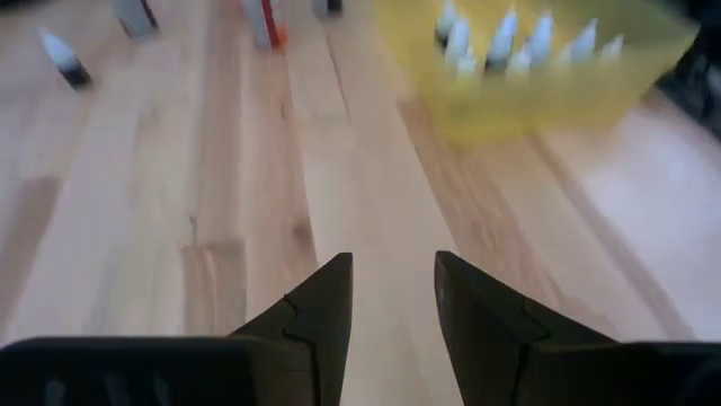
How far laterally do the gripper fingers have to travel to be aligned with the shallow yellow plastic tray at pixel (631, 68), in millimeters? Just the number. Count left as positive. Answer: -179
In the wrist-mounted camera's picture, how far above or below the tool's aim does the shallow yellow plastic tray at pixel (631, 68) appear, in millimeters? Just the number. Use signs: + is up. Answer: +60
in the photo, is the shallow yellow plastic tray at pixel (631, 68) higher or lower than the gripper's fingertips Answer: higher
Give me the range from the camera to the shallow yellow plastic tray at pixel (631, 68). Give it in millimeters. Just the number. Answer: 256
